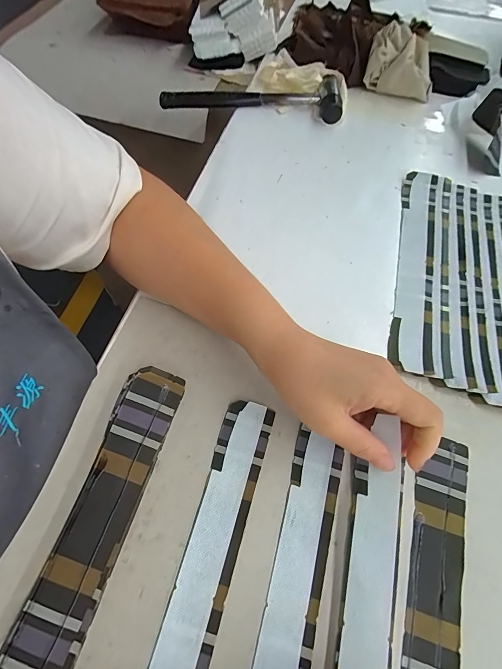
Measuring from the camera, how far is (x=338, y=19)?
50.7 cm

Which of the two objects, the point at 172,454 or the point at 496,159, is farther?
the point at 496,159

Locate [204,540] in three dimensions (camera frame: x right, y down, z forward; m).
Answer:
(-0.032, 0.142, 0.225)

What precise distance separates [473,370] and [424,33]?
429 mm

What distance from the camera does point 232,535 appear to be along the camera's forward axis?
0.745 feet

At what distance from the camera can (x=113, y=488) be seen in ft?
0.751

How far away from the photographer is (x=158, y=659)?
19.4cm

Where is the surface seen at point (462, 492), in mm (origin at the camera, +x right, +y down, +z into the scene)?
(158, 119, 243)

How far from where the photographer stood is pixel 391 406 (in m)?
0.202

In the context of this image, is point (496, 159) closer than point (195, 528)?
No

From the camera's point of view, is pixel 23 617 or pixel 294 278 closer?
pixel 23 617

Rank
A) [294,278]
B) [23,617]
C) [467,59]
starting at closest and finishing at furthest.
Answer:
[23,617] < [294,278] < [467,59]

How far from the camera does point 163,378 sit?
26.8 centimetres

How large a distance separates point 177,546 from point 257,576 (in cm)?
5.7

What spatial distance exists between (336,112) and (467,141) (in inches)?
6.78

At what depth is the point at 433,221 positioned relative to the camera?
38.1 centimetres

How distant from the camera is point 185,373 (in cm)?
28.6

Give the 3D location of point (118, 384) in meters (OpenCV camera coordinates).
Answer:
(-0.107, 0.042, 0.277)

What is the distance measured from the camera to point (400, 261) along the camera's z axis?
1.156ft

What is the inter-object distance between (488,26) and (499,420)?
74.8 centimetres

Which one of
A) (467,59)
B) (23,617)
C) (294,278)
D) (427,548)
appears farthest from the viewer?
(467,59)

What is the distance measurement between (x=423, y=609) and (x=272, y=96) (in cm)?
55.9

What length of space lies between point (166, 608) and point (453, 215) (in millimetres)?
447
